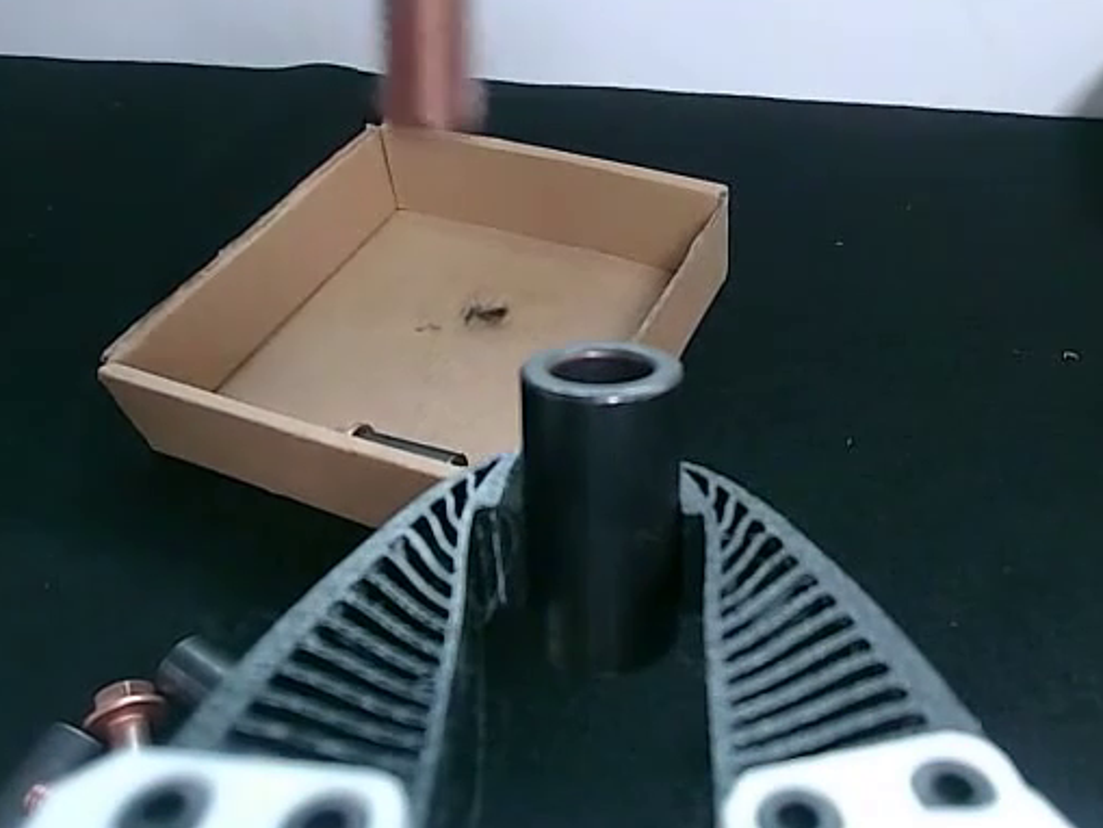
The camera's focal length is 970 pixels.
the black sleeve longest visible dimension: 1.6 in
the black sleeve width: 0.7 in
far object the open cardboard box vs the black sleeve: The open cardboard box
